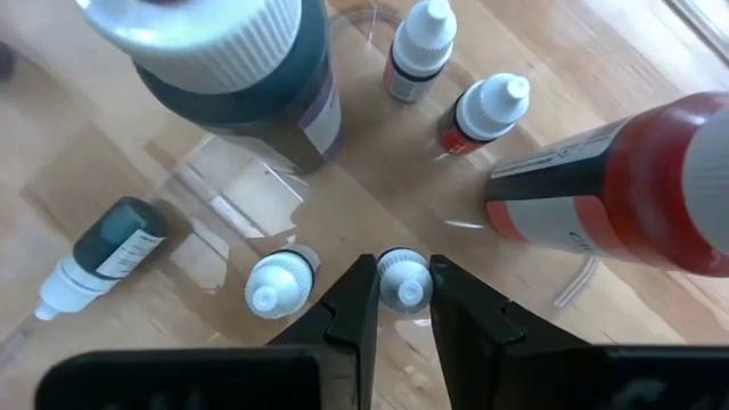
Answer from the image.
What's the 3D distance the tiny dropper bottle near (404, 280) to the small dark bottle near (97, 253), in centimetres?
Around 10.2cm
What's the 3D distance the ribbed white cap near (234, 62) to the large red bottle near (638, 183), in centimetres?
Around 7.3cm
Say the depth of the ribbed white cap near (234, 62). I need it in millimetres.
Around 51mm
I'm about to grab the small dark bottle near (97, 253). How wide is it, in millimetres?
Around 18mm
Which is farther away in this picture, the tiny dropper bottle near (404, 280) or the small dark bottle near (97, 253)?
The small dark bottle
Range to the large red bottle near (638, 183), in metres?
Around 0.068m
